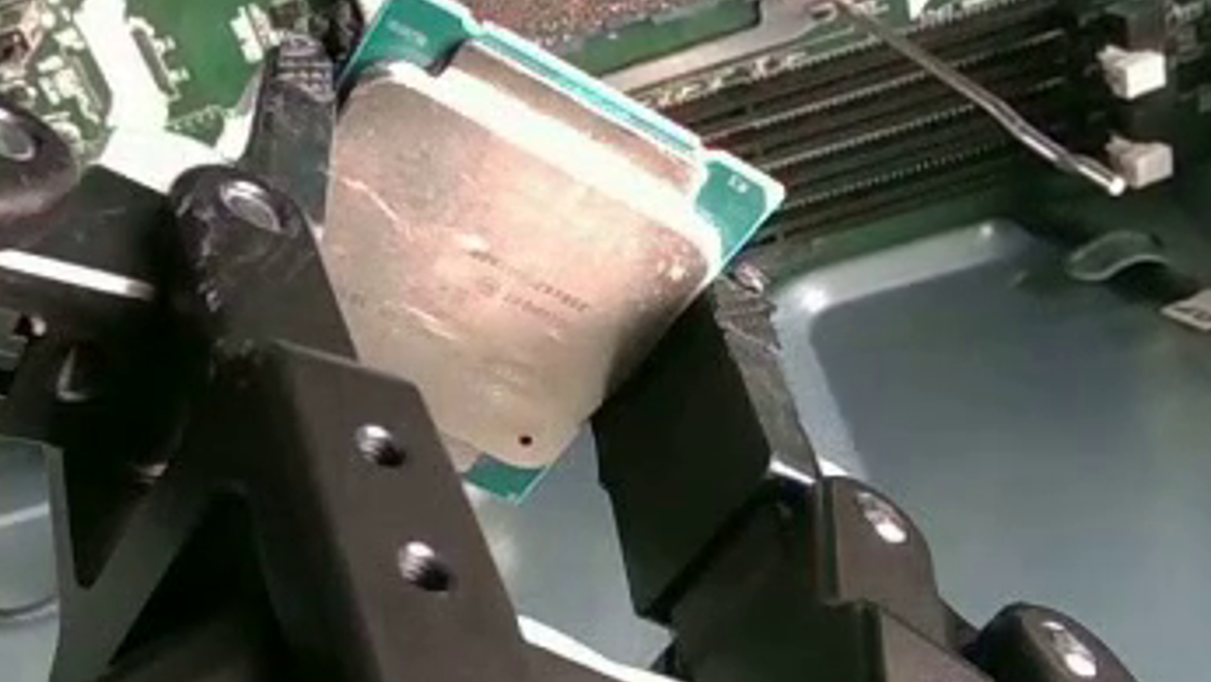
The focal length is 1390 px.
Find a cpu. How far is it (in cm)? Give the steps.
Position in the image: (512, 260)
Edges: (344, 79), (647, 349)
Span in the image = sqrt((647 - 344)^2 + (349 - 79)^2) = 406 px
Physical span ≈ 4.3 cm
Distance = focal length * physical span / span in the image = 1390 * 4.3 / 406 = 14.7 cm
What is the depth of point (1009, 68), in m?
0.266
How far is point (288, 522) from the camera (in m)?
0.083
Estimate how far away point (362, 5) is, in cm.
24.7
